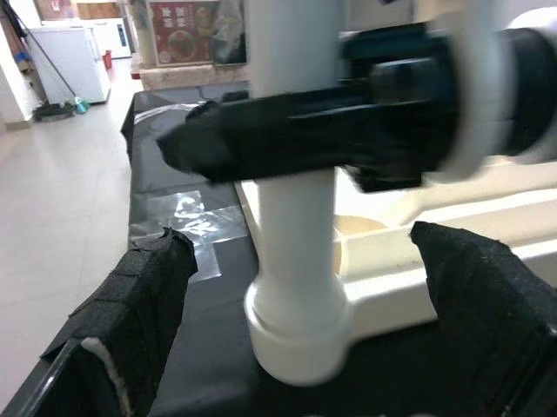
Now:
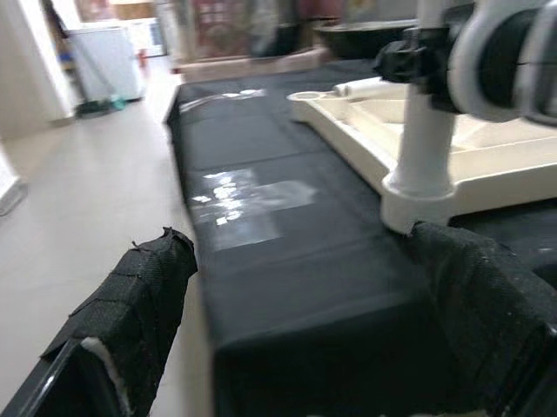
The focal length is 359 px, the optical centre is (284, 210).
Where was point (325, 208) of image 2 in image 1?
hidden
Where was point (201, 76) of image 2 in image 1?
[161, 82]
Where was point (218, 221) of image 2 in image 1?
hidden
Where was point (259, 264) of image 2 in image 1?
[193, 308]
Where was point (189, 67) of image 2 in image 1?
[149, 72]
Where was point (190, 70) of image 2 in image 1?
[150, 76]
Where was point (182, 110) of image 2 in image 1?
[136, 121]
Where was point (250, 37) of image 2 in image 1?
[214, 43]
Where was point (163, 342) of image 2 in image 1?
on the gripper
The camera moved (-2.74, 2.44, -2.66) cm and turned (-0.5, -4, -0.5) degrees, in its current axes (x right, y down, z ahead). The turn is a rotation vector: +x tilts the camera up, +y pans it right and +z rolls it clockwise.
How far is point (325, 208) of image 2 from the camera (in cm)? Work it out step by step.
Match in image 1: hidden, so can't triangulate
Depth: about 35.6 cm
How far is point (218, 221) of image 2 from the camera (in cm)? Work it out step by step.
Match in image 1: hidden, so can't triangulate
Depth: about 34.3 cm
